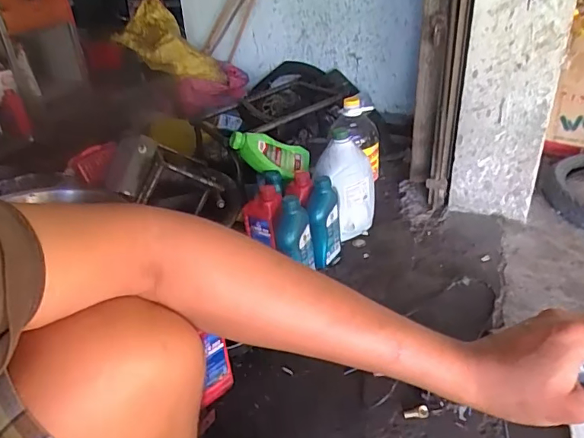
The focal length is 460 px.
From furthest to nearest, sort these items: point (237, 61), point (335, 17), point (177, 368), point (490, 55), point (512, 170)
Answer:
point (237, 61), point (335, 17), point (512, 170), point (490, 55), point (177, 368)

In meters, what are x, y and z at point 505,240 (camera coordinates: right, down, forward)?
(0.568, 0.057, 1.236)

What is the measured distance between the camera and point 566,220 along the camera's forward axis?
1319 mm

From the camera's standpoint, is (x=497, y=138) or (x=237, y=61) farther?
(x=237, y=61)

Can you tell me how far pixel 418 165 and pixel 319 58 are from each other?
736mm

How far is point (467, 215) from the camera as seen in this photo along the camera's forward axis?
137.5 cm

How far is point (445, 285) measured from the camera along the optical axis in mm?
1079

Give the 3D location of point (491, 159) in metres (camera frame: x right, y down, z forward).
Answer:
(0.546, -0.164, 1.270)

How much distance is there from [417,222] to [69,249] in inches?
47.07

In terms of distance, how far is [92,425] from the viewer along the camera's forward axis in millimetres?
273

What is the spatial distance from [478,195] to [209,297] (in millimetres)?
1163

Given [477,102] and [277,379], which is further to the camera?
[477,102]

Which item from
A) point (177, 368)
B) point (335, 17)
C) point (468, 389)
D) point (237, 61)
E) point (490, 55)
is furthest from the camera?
point (237, 61)

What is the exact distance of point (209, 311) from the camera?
0.355 m

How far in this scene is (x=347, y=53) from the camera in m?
1.887

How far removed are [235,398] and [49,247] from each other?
711 millimetres

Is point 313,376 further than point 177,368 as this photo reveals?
Yes

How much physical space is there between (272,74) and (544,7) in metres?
1.167

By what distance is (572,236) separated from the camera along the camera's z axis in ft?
4.136

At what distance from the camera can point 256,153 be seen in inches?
48.36

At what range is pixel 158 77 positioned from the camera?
188.7 centimetres

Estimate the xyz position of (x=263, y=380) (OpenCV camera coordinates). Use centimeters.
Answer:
(-5.7, 32.1, 92.6)

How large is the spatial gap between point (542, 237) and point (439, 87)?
1.618 ft
